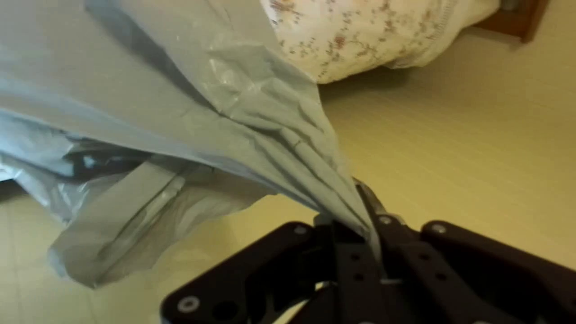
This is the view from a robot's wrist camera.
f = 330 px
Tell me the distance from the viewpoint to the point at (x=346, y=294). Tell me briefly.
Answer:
Somewhere near 81 mm.
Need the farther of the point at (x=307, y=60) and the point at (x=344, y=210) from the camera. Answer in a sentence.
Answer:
The point at (x=307, y=60) lies farther out.
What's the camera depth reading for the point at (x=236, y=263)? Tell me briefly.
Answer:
Depth: 101 mm.
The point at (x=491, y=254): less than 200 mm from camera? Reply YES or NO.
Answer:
YES
